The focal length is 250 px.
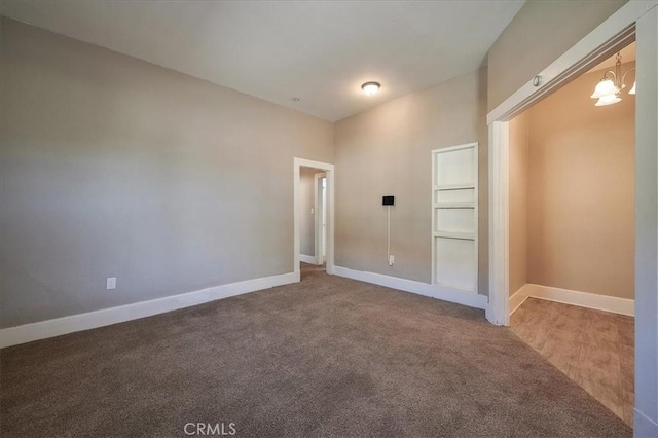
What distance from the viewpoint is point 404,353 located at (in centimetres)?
217

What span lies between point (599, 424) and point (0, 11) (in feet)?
17.6

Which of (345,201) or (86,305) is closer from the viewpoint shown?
(86,305)

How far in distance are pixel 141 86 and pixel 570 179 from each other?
5.52 meters

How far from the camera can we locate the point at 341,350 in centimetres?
222

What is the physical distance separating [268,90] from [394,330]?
3634mm

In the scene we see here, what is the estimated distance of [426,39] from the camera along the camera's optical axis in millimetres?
2672

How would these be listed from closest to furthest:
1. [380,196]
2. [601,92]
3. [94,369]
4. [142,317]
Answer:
[94,369] → [601,92] → [142,317] → [380,196]

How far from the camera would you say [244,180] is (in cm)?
391

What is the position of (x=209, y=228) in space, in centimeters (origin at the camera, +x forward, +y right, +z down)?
(355, -167, 14)

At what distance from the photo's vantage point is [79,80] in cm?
264

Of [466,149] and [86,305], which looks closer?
[86,305]

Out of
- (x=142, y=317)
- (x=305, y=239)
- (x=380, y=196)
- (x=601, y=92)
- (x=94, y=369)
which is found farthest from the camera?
(x=305, y=239)

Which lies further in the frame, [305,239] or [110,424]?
[305,239]

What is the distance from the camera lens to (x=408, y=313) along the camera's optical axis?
10.1 ft

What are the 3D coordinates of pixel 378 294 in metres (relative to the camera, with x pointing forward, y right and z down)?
(3.80, 0.74, 1.13)

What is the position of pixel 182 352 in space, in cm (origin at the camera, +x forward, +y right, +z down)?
(219, -126, 114)

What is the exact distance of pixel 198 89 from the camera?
11.3ft

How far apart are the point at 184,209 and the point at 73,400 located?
215 centimetres

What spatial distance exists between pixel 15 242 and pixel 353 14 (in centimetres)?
372

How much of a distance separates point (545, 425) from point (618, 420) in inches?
17.6

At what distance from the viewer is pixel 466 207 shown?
3385 millimetres

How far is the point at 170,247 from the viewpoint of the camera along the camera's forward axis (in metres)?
3.21
